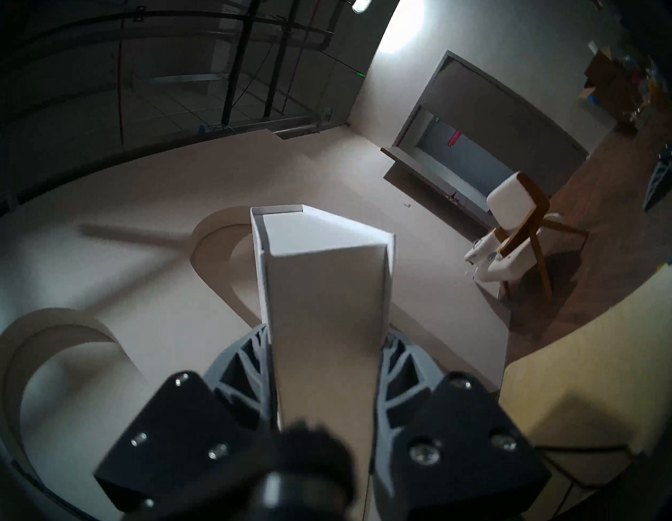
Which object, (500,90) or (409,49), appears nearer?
(500,90)

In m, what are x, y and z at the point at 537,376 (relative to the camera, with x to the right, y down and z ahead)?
(0.405, 0.233, 0.465)

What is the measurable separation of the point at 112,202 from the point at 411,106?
3642 mm

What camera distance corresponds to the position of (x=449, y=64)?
9.368ft

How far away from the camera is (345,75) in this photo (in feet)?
14.284

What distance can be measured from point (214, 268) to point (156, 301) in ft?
1.589

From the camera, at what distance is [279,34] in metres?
3.269

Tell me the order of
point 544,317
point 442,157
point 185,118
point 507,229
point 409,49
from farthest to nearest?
point 442,157, point 185,118, point 409,49, point 507,229, point 544,317

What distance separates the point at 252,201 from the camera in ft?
6.068

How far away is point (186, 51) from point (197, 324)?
360.8 centimetres

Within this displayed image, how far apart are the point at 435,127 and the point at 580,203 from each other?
3.591 meters

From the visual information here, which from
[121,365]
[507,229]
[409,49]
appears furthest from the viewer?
[409,49]

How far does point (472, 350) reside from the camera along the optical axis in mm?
1738

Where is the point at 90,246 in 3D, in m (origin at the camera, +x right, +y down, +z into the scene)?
(-1.299, -0.073, 1.169)

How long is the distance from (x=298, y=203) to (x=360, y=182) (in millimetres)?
1235

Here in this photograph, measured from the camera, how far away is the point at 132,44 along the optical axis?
2.171m

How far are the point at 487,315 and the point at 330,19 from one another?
5131 millimetres

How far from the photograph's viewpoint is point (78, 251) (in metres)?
1.121

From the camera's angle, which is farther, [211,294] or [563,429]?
[211,294]

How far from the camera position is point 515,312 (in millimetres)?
2140

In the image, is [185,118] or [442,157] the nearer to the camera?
[185,118]

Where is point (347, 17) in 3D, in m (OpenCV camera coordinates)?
(0.219, -4.103, 3.777)

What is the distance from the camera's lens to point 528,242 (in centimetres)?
180.6
